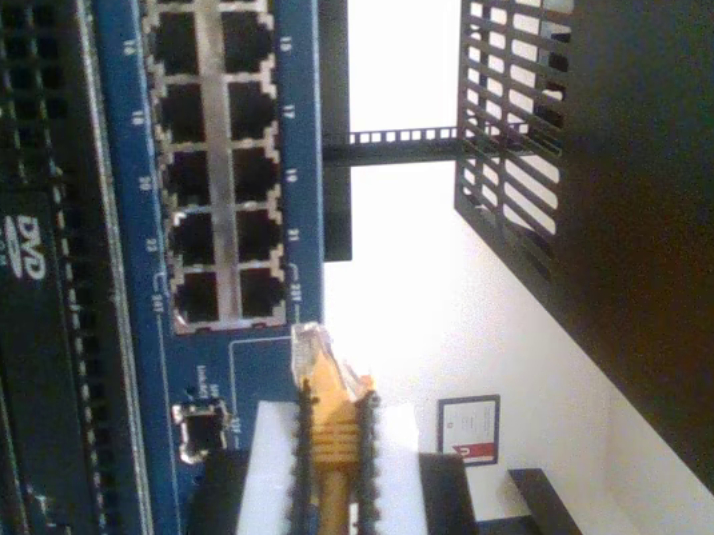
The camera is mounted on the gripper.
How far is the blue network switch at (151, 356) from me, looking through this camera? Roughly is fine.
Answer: 0.2 m
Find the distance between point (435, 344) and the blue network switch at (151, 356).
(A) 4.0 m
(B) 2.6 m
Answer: (A) 4.0 m
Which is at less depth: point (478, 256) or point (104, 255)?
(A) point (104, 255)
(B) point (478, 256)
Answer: (A) point (104, 255)
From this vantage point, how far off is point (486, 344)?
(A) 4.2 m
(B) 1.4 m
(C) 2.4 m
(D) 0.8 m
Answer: (A) 4.2 m
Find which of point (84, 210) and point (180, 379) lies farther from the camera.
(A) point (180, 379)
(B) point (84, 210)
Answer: (A) point (180, 379)
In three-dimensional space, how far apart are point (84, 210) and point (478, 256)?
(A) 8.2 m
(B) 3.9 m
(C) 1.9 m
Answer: (B) 3.9 m
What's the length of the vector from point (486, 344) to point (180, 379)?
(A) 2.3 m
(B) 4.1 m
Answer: (B) 4.1 m
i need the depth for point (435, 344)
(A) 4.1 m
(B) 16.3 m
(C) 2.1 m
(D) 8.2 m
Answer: (A) 4.1 m
